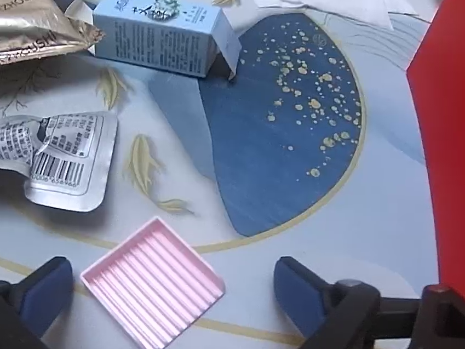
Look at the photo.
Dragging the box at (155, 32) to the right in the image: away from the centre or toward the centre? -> Toward the centre.
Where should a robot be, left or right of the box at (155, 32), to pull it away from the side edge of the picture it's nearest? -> Right.
